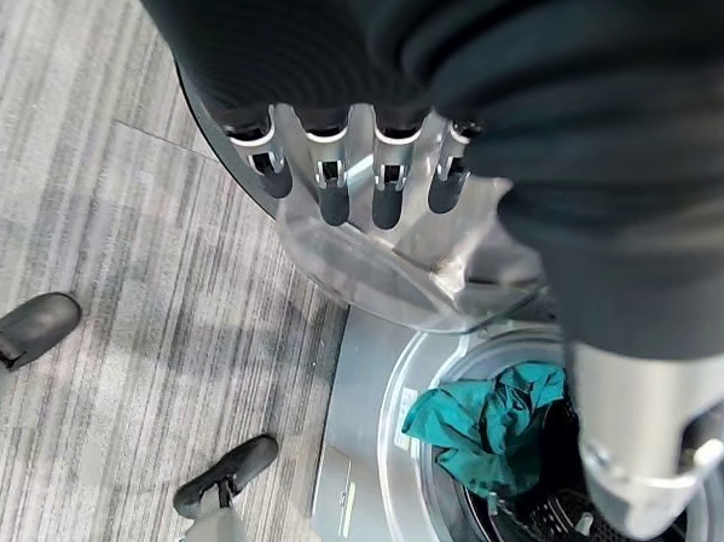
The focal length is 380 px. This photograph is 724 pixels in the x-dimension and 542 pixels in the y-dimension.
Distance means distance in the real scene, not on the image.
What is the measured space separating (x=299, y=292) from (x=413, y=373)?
10.25 inches

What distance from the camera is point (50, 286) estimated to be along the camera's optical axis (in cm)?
50.9

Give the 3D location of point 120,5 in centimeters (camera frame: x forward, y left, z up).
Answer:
(54.9, 33.7, 37.0)

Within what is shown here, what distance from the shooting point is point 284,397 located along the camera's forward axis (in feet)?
2.178

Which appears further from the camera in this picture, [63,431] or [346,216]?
[63,431]

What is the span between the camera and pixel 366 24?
0.062 metres

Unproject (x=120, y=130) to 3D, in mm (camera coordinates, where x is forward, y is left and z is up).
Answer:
(548, 341, 197)

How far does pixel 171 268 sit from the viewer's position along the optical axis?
22.80 inches

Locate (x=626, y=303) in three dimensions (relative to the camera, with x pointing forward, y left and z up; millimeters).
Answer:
(62, -44, -5)

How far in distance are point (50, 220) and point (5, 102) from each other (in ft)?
0.503

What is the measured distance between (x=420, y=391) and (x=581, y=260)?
49.7cm

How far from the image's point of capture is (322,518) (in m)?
0.633

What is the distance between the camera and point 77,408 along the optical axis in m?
0.523

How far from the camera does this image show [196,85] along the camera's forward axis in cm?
8.5

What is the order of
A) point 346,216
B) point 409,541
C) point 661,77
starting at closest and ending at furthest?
point 661,77 → point 346,216 → point 409,541

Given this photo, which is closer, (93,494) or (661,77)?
(661,77)

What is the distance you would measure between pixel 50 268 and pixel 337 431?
0.496 meters

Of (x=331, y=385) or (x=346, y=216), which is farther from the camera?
(x=331, y=385)

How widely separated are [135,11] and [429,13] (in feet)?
2.261

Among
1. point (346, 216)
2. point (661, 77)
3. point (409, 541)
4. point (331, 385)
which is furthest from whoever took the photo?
point (331, 385)

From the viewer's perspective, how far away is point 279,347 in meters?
0.660

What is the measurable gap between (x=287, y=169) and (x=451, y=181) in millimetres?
65

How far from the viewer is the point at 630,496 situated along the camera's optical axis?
0.086 meters
